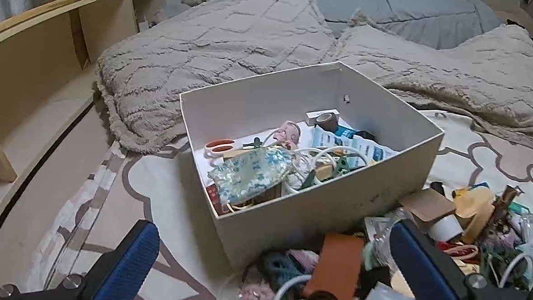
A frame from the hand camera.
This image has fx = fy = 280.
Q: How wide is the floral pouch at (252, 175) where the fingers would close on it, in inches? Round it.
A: 4
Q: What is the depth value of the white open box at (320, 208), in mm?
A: 277
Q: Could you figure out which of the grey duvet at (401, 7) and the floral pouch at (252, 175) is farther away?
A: grey duvet
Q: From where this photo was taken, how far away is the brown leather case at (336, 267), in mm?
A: 251
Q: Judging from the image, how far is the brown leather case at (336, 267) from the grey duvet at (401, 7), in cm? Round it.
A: 90
